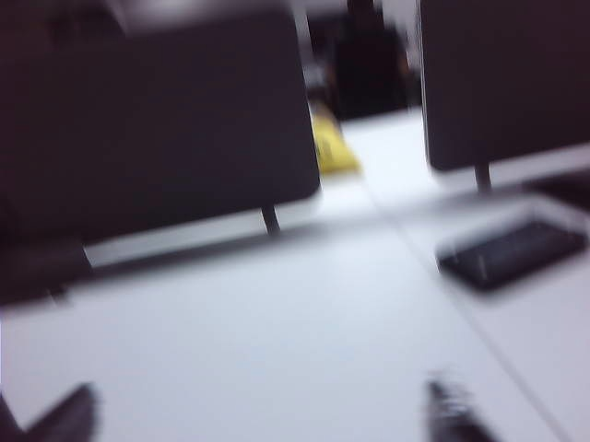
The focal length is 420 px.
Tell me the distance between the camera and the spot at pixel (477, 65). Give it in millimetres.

706

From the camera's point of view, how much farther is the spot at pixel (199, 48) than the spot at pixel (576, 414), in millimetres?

321

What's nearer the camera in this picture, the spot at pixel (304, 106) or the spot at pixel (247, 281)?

spot at pixel (247, 281)

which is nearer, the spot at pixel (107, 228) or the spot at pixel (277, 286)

spot at pixel (277, 286)

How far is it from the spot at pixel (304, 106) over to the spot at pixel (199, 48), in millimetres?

184

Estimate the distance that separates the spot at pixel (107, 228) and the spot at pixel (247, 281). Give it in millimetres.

314

